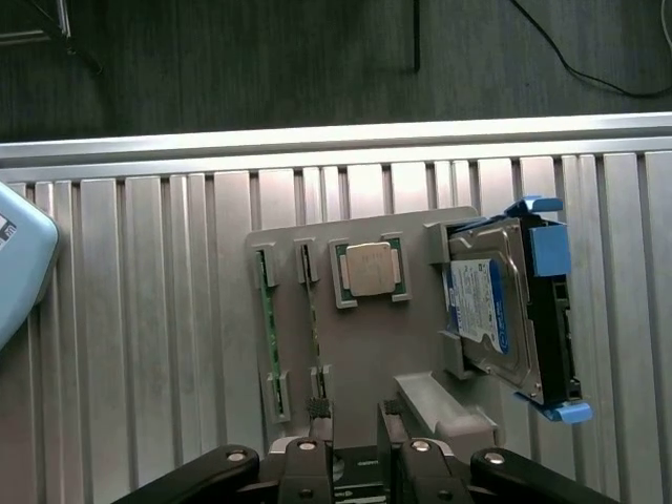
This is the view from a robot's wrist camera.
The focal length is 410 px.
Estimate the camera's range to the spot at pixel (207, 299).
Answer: 0.366 meters.
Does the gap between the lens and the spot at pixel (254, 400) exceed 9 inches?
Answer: Yes.
